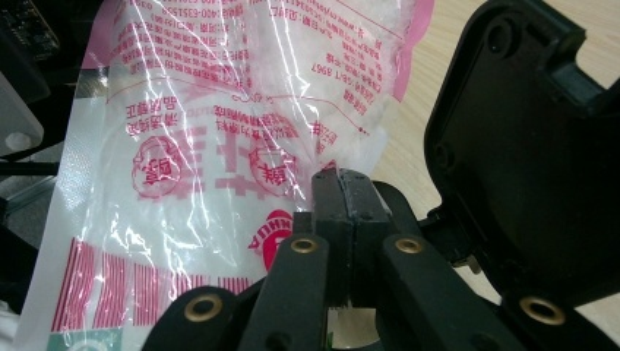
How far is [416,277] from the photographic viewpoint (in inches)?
2.40

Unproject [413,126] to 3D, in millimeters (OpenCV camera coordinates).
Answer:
(85, -40, 262)

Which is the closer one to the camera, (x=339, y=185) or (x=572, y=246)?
(x=572, y=246)

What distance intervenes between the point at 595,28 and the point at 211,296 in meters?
0.374

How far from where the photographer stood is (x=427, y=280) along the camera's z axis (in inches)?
2.38

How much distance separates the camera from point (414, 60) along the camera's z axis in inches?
11.91

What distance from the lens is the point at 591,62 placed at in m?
0.257

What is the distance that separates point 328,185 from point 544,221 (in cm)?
6.0

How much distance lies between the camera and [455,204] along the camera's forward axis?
0.123 metres

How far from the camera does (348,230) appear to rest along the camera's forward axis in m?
0.080

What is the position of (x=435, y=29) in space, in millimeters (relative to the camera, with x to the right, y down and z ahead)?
(127, -147, 319)

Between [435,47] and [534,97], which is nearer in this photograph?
[534,97]

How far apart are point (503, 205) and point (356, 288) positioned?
0.055 metres

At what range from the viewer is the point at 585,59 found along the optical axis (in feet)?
0.854

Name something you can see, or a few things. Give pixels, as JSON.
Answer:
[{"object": "bag", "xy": [220, 146]}]

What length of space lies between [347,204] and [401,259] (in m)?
0.026

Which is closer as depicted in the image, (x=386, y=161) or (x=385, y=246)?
(x=385, y=246)

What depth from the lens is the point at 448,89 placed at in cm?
11.0
